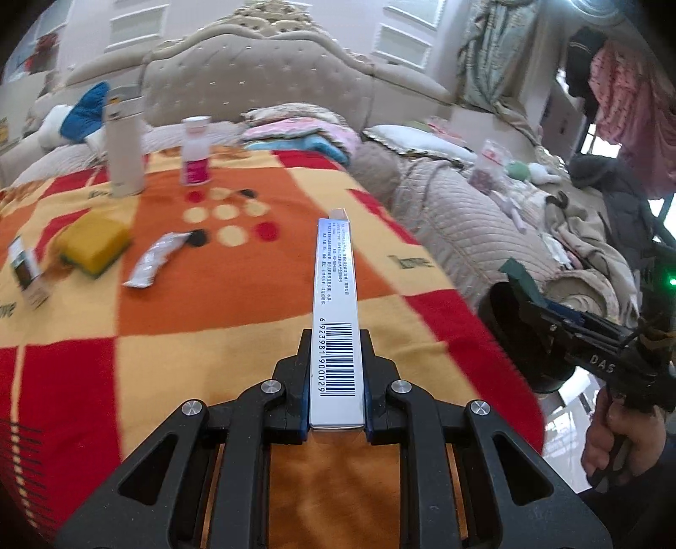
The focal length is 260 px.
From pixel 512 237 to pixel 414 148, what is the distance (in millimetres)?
795

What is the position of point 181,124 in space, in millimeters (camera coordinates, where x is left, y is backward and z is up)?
(799, -1017, 796)

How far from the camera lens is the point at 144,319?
16.8 cm

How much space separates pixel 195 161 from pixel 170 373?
0.311 metres

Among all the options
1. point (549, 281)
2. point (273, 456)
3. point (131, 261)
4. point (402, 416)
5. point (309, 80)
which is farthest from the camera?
point (309, 80)

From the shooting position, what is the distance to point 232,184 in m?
0.364

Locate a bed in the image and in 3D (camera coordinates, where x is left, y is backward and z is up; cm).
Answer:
[464,227], at (-49.1, -88.0, 18.3)

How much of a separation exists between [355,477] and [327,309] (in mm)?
110

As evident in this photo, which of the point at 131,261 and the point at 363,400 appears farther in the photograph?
the point at 131,261

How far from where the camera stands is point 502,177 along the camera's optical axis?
1.045 m

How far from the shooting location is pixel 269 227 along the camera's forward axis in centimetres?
29.0

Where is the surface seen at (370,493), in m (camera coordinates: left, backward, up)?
(-0.022, -0.114, -0.130)

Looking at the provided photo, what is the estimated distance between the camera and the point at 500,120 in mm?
1288

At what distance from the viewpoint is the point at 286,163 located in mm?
474

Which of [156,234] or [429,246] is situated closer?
[156,234]

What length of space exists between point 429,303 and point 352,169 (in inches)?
38.24

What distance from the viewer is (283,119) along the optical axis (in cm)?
96.6

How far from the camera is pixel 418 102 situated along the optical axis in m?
1.562
